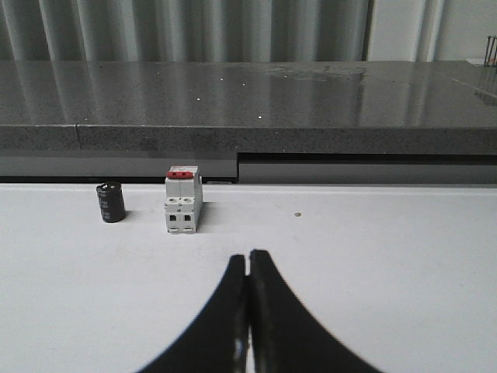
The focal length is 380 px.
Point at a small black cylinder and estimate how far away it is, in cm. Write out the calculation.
Pixel: (109, 193)
Opposite edges: (107, 183), (115, 221)
Span in pixels = √((115 − 107)² + (221 − 183)²) = 39 px
Physical span ≈ 5.1 cm
Depth = focal length × physical span / span in pixels = 380 × 5.1 / 39 = 49.7 cm
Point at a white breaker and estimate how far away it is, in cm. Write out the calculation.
Pixel: (183, 183)
Opposite edges: (183, 166), (183, 232)
Span in pixels = 232 − 166 = 66 px
Physical span ≈ 8.1 cm
Depth = focal length × physical span / span in pixels = 380 × 8.1 / 66 = 46.6 cm
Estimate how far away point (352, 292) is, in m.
0.379
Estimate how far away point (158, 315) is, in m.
0.354
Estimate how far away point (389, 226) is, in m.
0.485
